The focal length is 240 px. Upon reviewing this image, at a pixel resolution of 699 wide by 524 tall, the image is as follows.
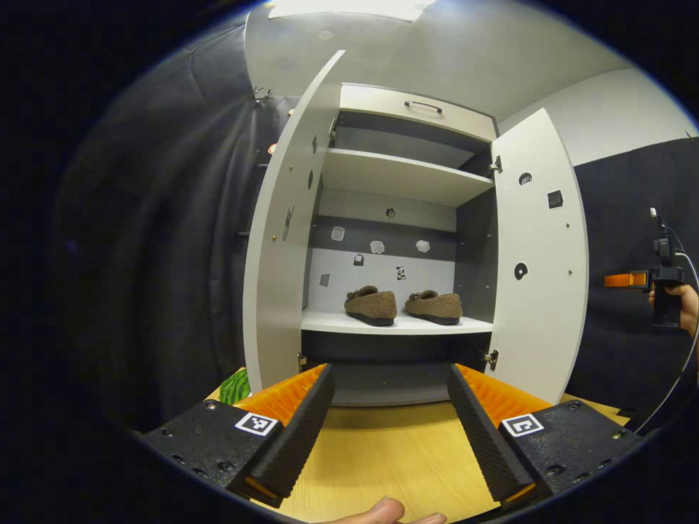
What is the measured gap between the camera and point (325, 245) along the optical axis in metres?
0.73

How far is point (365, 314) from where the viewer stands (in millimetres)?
508

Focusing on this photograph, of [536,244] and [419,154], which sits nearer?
[536,244]

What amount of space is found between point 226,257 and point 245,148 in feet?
1.65

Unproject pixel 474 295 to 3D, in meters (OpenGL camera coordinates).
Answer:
(0.356, -0.112, -0.594)

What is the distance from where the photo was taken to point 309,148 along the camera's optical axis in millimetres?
316

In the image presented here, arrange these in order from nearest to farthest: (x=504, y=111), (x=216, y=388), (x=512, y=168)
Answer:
(x=512, y=168) < (x=216, y=388) < (x=504, y=111)

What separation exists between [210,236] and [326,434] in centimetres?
74.2

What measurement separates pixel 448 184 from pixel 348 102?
0.40m

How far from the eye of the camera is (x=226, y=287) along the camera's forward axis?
0.74 meters

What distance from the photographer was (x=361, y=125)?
0.58 m

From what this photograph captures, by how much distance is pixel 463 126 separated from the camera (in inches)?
20.32

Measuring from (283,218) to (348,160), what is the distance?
0.38m

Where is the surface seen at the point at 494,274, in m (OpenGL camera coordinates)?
(0.364, -0.036, -0.508)

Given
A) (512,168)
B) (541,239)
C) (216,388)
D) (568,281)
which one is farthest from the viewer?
(216,388)

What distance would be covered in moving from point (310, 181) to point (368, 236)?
37.9 centimetres

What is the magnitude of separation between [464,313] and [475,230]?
0.29 metres

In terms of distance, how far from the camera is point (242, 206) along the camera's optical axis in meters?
0.78

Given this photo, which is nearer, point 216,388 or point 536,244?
point 536,244

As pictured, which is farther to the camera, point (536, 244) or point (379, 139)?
point (379, 139)

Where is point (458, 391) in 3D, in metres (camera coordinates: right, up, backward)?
(0.060, -0.087, -0.106)

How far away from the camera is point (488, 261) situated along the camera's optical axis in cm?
54.1

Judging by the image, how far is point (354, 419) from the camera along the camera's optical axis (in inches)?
17.76
